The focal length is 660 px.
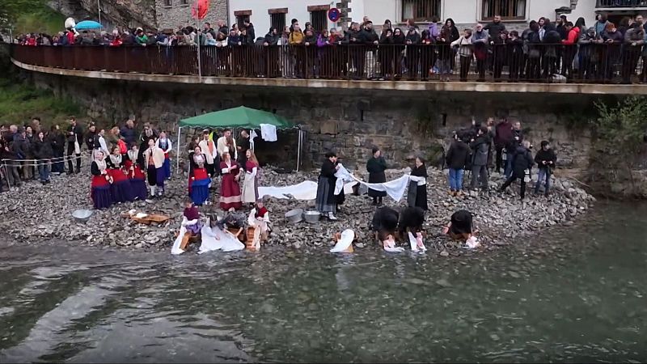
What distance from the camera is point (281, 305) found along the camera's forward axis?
1140 centimetres

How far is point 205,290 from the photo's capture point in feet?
39.5

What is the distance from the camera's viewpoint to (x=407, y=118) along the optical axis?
18797mm

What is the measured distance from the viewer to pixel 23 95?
3241 cm

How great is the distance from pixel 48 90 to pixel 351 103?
19.0m

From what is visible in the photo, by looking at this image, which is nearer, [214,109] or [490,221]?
[490,221]

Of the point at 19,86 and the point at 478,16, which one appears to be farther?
the point at 19,86

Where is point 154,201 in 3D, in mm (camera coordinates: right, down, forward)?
(-4299, 505, 16828)

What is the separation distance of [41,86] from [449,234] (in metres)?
25.7

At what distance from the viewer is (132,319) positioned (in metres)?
10.9

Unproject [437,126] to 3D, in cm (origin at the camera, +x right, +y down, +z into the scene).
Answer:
(319, -156, 1853)

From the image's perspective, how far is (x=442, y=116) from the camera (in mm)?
18453

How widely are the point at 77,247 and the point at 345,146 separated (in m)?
8.30

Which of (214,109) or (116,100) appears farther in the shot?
(116,100)

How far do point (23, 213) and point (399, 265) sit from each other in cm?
1012

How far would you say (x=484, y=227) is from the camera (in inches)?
575

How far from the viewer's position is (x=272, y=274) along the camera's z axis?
1273 cm

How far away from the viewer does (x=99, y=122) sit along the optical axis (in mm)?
26656

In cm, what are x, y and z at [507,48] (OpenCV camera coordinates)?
(457, -330, 1639)

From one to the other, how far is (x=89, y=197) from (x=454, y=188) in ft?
31.2

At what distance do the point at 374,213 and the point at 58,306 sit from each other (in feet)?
21.5

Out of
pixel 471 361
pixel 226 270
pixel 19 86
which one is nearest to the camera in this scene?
pixel 471 361

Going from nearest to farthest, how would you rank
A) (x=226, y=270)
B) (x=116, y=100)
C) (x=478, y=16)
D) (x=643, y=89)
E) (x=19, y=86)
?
1. (x=226, y=270)
2. (x=643, y=89)
3. (x=478, y=16)
4. (x=116, y=100)
5. (x=19, y=86)
